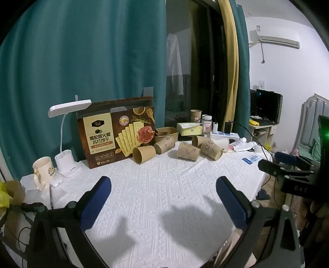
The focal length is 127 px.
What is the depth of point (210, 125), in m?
0.78
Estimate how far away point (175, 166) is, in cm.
49.3
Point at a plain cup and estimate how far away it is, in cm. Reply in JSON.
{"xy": [144, 154], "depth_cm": 49.4}
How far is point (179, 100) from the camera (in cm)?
143.9
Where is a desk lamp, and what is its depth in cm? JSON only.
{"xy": [65, 162], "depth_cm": 39.7}
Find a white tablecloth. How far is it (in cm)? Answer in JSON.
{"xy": [160, 196], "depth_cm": 35.1}
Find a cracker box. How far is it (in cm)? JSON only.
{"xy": [115, 132], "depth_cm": 47.9}
